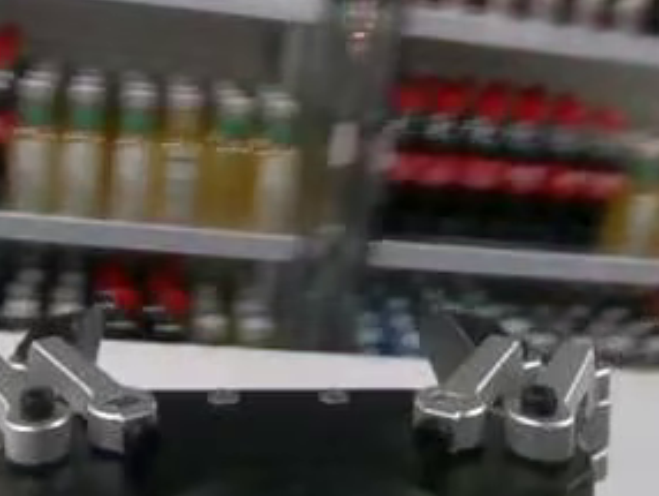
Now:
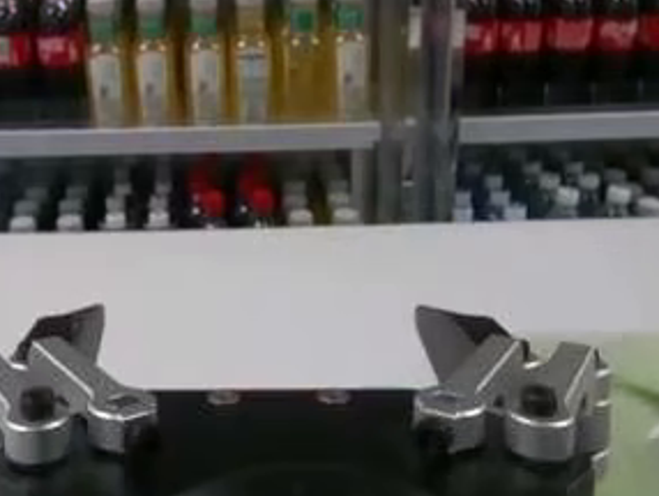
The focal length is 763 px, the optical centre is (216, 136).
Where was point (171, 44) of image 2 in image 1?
[102, 136]
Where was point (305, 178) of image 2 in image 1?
[216, 284]
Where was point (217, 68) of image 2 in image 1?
[145, 165]
